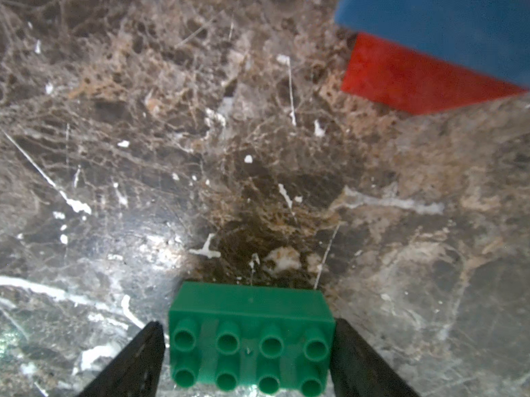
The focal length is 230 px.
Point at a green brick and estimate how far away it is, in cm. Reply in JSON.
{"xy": [251, 335], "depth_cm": 8.6}
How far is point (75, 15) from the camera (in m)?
0.085
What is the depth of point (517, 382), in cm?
11.1
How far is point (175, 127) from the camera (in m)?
0.092
